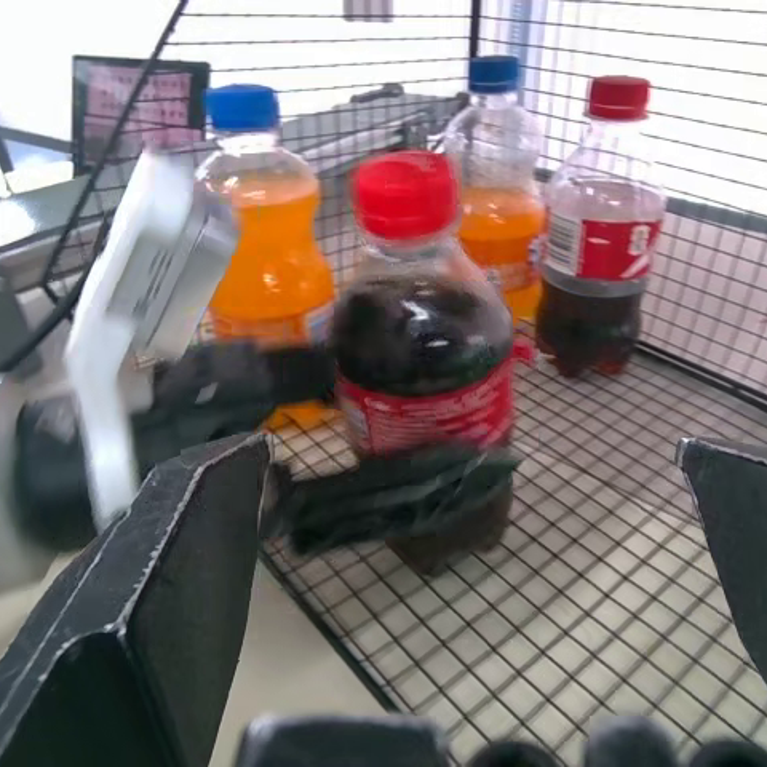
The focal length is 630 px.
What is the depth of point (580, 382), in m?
0.37
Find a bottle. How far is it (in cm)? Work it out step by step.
Position in the image: (604, 195)
Edge pixels: (594, 367), (613, 76)
Apparent size = sqrt((613 - 594)^2 + (367 - 76)^2) = 292 px
True size ≈ 15.1 cm
Distance from the camera = focal length * true size / apparent size = 630 * 15.1 / 292 = 32.6 cm
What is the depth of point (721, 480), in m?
0.09
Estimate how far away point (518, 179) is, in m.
0.37
